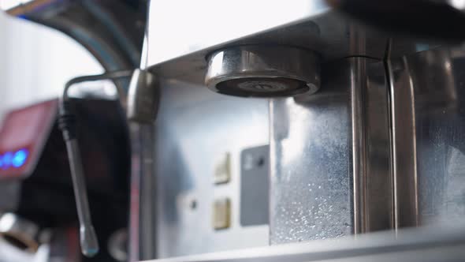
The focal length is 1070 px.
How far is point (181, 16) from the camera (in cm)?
70.0
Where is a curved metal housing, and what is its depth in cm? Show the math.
Location: (263, 71)
Edge pixels: (206, 71), (319, 71)
Span in the image = 319 - 206 = 113 px
Actual span: about 7.2 cm
Distance = focal length * actual span / span in the image = 1070 * 7.2 / 113 = 68.2 cm
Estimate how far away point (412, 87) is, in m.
0.720
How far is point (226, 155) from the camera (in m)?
0.895
